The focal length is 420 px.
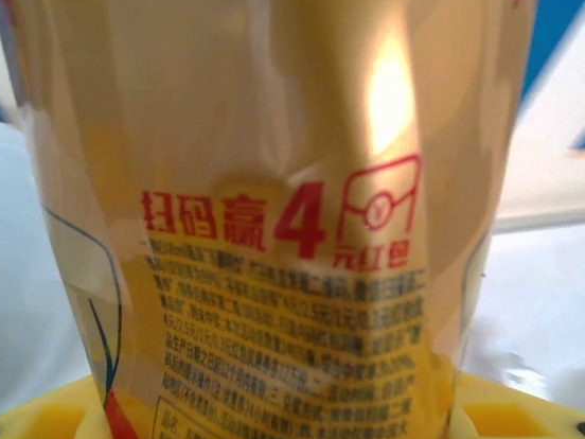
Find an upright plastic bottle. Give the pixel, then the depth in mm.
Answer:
(280, 217), 53 mm

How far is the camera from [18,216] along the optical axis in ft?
0.99

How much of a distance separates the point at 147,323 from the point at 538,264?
664 mm

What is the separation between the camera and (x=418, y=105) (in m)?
0.05

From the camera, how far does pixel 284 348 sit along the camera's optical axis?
5.6 cm

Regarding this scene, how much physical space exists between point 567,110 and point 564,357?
303mm

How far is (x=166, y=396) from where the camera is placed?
0.06 m

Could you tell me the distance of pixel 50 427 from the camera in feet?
0.22

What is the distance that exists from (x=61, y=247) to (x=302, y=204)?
0.04m

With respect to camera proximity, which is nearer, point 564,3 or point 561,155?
point 564,3

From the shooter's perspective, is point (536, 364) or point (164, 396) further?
point (536, 364)

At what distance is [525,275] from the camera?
59.1 cm

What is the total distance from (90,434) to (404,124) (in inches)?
2.50

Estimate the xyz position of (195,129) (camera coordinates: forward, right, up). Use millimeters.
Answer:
(53, -12, 12)

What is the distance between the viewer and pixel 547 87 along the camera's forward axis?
47.6 centimetres

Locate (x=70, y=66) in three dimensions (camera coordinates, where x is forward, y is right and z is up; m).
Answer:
(0.055, -0.030, 0.021)

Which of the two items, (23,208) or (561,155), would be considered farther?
(561,155)

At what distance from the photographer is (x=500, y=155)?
6.3 centimetres
